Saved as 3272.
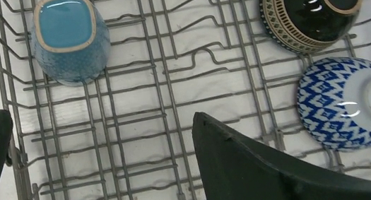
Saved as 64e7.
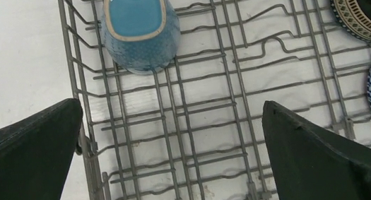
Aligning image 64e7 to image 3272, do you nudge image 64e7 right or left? left
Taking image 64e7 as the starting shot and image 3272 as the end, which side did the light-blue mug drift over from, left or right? right
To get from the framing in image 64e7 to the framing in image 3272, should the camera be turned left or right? right
